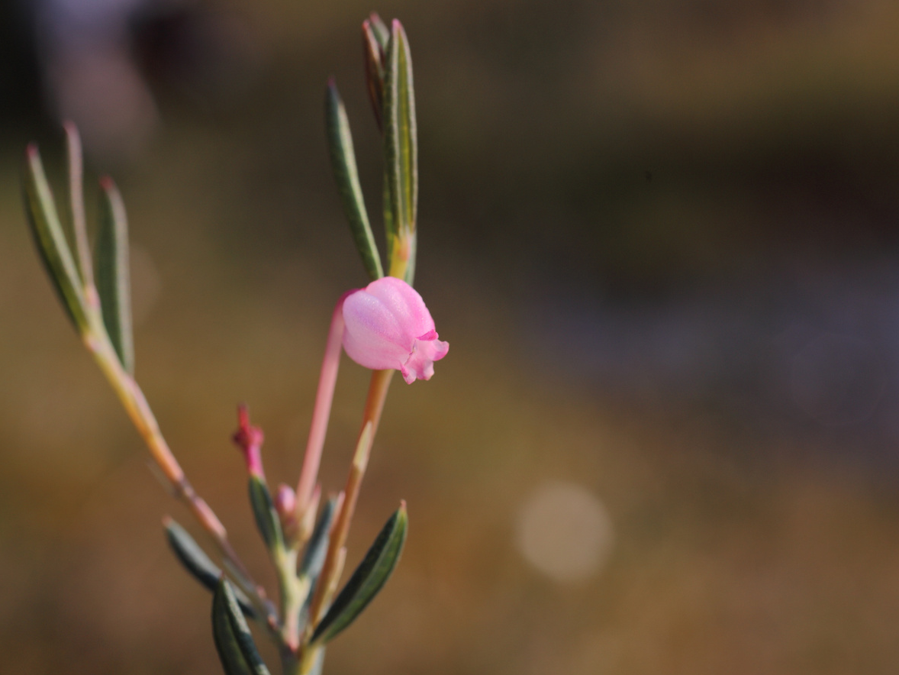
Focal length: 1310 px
estimated depth of the lance-shaped leaf at (401, 154)	81 mm.
object length the lance-shaped leaf at (401, 154)	16 mm.
line length the plant stem at (165, 454) to the pink flower opening at (391, 330)	19 mm.
depth reading for the pink flower opening at (391, 330)	77 mm.
